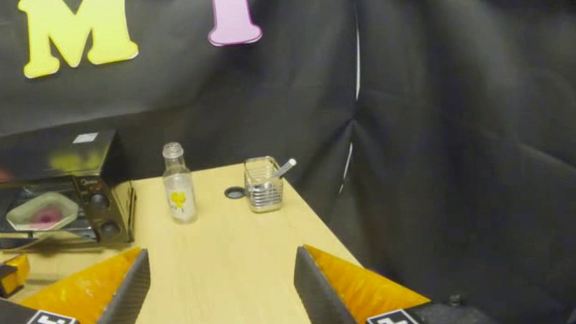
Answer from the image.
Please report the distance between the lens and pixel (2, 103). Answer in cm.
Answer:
51.1 cm.
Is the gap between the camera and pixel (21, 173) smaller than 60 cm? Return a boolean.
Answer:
True
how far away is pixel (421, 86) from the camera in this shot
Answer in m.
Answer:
0.784 m.
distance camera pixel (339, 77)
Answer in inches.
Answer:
39.3 in.
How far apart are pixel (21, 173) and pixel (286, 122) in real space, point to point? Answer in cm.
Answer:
79.7 cm.
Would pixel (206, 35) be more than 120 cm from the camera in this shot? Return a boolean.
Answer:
False
